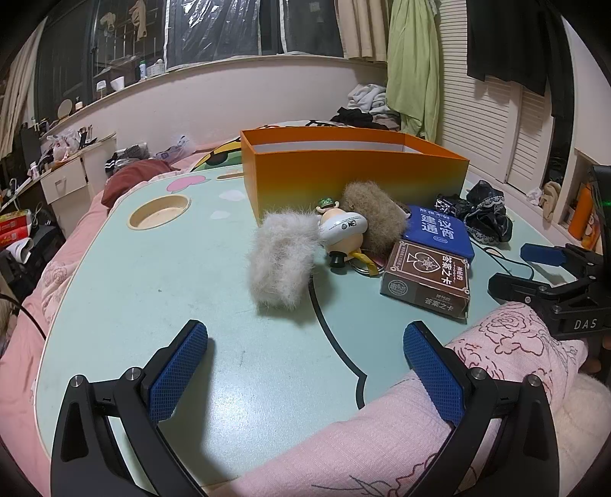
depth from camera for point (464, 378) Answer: 62 mm
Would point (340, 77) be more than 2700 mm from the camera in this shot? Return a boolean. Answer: false
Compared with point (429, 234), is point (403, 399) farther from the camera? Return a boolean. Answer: false
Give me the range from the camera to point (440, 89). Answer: 929 mm
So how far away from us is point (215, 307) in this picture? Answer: 147 mm
